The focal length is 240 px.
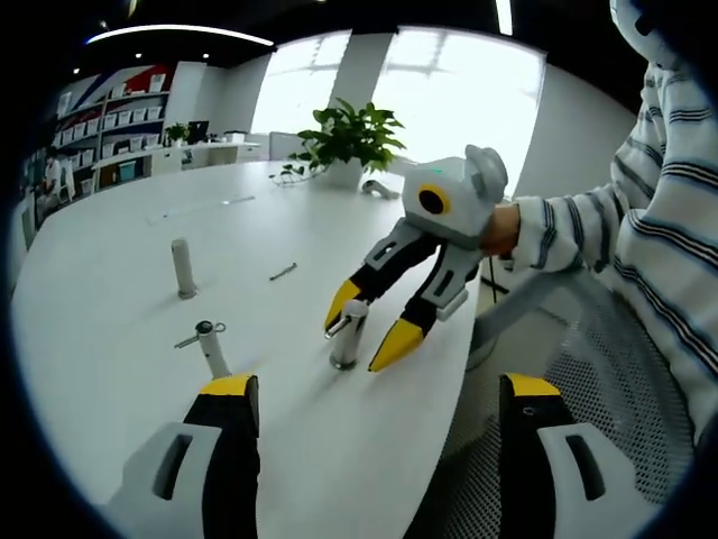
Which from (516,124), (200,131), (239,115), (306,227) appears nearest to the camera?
(306,227)

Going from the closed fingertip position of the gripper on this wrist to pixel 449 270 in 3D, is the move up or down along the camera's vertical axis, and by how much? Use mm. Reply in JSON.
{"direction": "up", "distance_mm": 63}

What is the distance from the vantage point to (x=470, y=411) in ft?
3.203

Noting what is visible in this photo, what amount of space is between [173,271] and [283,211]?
308 mm

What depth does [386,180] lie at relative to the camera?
137.2cm

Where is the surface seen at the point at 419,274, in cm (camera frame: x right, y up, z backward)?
(7.4, 0.1, -39.5)

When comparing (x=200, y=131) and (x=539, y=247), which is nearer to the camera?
(x=539, y=247)

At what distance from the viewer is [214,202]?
45.9 cm

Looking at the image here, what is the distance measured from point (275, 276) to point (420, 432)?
0.788ft

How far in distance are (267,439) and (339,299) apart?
0.433 feet

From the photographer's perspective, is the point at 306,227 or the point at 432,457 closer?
the point at 432,457

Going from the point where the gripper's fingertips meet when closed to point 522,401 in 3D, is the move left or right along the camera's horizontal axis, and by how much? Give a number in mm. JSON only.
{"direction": "right", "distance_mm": 59}

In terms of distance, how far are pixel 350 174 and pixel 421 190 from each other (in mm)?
784

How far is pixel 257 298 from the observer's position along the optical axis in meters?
0.245

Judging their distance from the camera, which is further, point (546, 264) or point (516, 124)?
point (516, 124)

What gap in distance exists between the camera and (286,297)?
261 mm

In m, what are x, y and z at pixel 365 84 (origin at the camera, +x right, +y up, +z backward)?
(-0.114, 2.244, -2.143)

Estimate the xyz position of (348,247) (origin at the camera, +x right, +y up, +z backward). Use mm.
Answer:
(-46, 49, -415)

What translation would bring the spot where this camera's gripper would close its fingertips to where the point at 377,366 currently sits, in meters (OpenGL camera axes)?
(-0.001, -0.010, -0.056)

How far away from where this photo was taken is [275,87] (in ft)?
8.955

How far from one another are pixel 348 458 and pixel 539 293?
0.919 ft

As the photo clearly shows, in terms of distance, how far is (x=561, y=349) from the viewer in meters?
0.193

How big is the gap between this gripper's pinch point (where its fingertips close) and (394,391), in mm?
89

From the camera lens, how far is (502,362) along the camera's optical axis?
1.357m

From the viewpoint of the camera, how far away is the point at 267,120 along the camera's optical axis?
9.921ft

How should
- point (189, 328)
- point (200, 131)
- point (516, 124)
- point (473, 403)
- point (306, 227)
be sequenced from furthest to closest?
point (200, 131)
point (516, 124)
point (473, 403)
point (306, 227)
point (189, 328)

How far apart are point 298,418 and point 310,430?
1.3 cm
